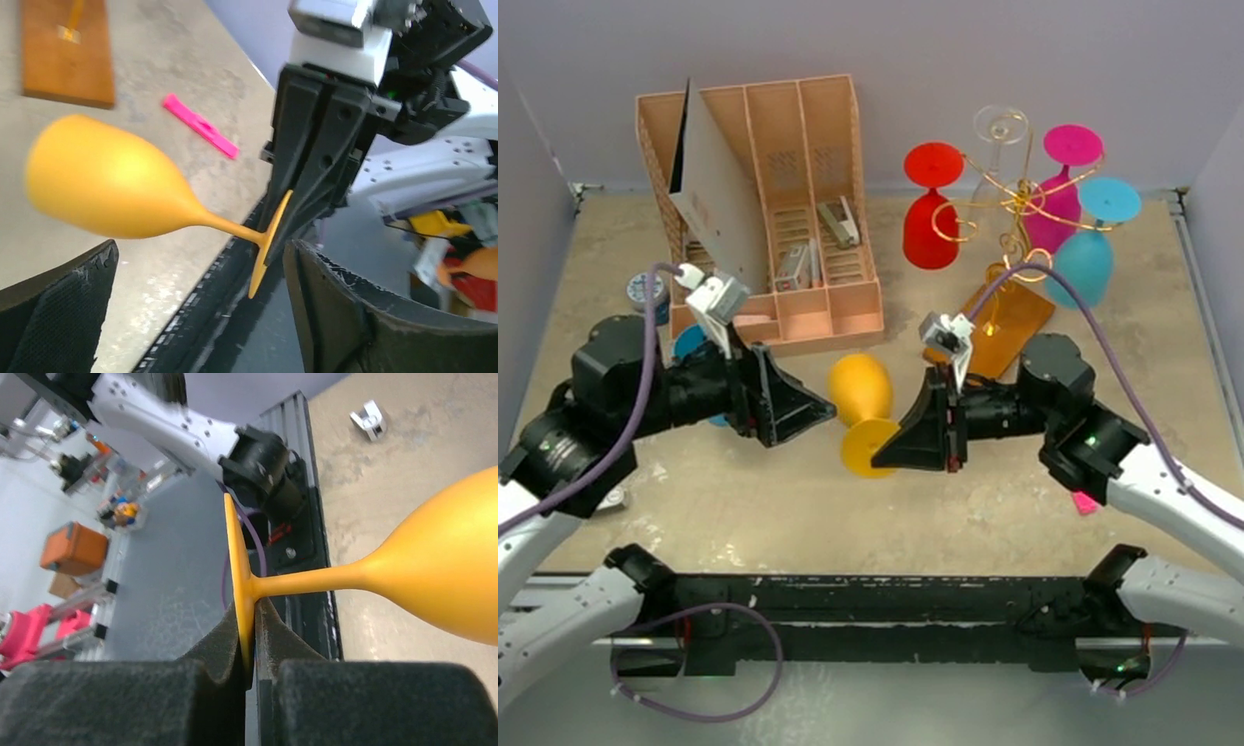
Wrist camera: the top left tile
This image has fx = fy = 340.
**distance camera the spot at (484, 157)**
Roughly 46.7 centimeters

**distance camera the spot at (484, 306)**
Roughly 257.5 centimeters

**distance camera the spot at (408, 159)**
Roughly 50.7 centimeters

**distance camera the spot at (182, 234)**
Roughly 49.8 centimeters

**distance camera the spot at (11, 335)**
Roughly 6.9 centimeters

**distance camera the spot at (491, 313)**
Roughly 255.4 centimeters

